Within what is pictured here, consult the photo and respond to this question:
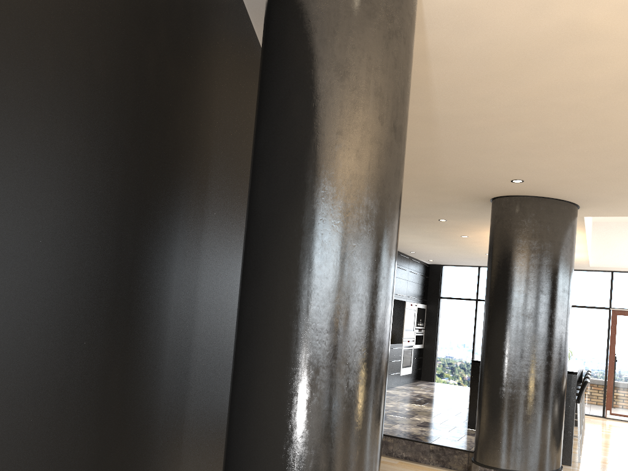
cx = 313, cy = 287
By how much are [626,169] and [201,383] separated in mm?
3552

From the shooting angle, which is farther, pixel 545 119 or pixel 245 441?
pixel 545 119

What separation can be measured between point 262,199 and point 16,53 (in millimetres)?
961

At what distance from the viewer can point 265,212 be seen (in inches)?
69.6

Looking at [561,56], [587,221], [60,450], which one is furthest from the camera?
[587,221]

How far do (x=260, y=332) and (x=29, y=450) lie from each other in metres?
0.83

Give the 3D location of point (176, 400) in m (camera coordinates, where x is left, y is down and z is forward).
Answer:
(0.45, 0.37, 1.79)

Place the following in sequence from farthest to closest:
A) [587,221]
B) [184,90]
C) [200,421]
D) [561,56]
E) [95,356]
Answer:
[587,221] → [561,56] → [200,421] → [184,90] → [95,356]

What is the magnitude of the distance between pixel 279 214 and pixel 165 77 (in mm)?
516

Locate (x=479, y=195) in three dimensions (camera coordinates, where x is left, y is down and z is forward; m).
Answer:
(-1.58, -0.87, 5.17)

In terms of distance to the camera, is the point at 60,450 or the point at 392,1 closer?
the point at 60,450

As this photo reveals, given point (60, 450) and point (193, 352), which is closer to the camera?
point (60, 450)

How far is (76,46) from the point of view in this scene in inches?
41.2

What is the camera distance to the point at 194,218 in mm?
1820

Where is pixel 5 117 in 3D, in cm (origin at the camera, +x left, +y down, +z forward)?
(49, -27, 86)

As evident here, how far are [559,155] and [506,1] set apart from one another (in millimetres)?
2000

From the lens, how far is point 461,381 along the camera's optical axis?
37.1 feet

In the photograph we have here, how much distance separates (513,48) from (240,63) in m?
1.21

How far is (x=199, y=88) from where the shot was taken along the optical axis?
1757 mm

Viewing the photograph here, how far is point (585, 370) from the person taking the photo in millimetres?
10255

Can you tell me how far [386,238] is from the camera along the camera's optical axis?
179cm

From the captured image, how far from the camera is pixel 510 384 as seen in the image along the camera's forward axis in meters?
4.94

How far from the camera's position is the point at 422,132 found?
11.7ft
